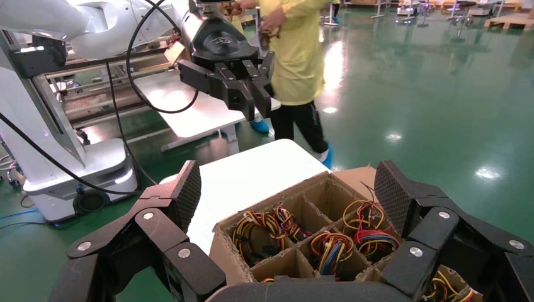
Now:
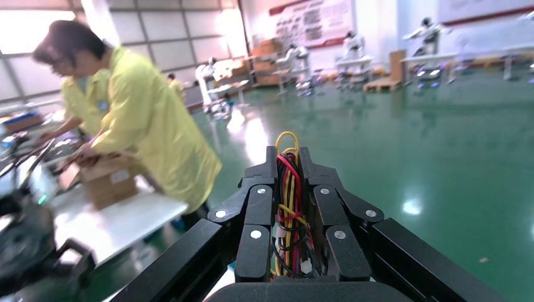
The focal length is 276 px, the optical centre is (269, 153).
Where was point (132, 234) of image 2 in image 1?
[227, 117]
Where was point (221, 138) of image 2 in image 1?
hidden
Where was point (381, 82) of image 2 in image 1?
[512, 18]
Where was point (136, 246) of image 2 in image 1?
[228, 130]
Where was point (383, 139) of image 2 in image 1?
[493, 88]
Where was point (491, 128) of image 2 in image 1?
out of view
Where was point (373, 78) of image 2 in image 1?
[502, 12]
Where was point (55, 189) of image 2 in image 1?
[154, 66]
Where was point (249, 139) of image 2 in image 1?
[332, 60]
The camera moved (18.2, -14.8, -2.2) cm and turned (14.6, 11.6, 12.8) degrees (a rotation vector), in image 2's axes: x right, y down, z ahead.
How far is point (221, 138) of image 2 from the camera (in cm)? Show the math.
Match in image 1: hidden, so can't triangulate
Estimated depth ≈ 459.8 cm
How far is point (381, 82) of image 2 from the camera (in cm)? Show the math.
Match in image 1: (512, 18)
Lens distortion: small
Without the rotation = (512, 18) rotated by (-14.6, -11.6, -12.8) degrees = (390, 74)
Parallax in x = 390 − 381 = 9 px, too small to triangulate
Estimated depth ≈ 635.9 cm
